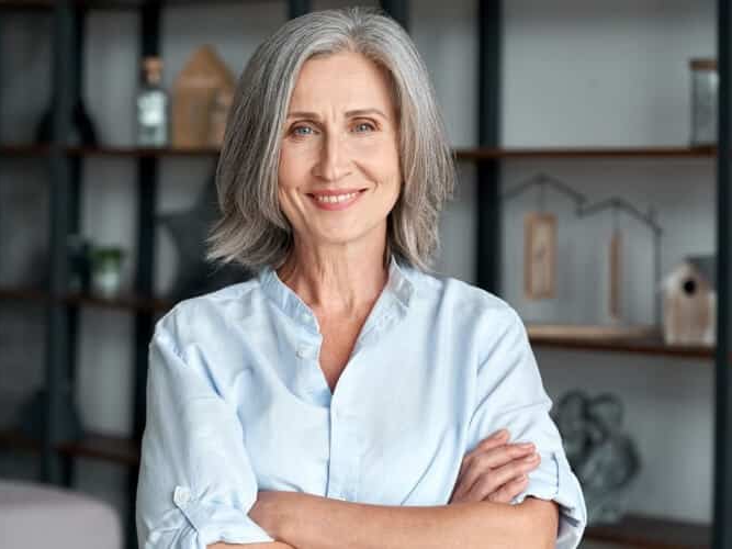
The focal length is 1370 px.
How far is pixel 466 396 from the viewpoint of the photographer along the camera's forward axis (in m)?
1.76

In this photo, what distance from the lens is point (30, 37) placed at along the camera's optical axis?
4.91 m

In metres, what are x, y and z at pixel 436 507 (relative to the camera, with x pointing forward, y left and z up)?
(1.71, -0.09, -0.29)

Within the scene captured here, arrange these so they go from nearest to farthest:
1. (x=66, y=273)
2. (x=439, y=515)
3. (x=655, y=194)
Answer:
(x=439, y=515) → (x=655, y=194) → (x=66, y=273)

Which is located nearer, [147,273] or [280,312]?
[280,312]

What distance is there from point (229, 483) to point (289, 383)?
158mm

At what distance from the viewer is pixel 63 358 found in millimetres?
4699

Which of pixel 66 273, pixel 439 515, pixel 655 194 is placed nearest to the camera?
pixel 439 515

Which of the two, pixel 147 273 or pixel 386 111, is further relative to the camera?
pixel 147 273

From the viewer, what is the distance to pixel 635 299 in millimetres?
3828

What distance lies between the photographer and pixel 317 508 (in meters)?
1.69

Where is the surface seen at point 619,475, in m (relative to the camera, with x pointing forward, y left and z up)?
(3.67, -0.68, -0.54)

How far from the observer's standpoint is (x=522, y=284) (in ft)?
13.2

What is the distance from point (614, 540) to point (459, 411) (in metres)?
1.98

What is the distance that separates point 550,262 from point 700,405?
0.57 metres

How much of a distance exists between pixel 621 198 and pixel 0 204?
2275 millimetres

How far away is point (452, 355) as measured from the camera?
1.80m

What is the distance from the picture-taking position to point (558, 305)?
13.0 ft

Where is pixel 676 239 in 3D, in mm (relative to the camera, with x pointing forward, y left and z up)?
(3759, -851, 95)

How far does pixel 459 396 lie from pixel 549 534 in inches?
8.1

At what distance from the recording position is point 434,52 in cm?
414

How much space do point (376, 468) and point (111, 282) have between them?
9.91 ft
